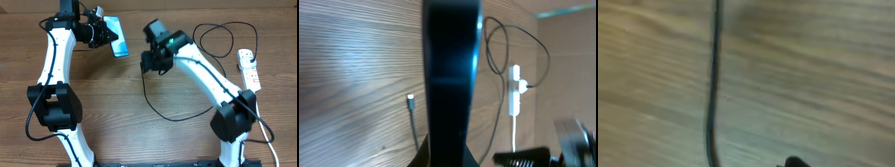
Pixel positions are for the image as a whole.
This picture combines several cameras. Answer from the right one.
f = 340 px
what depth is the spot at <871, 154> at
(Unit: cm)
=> Approximately 24.8 centimeters
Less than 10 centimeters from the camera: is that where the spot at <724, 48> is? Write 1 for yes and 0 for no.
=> 0
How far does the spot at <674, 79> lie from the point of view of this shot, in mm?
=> Approximately 253 millimeters
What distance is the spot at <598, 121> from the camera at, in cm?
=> Approximately 27.5 centimeters
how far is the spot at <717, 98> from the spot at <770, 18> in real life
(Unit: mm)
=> Approximately 69 millimeters
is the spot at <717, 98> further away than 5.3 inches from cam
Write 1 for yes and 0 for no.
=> 1
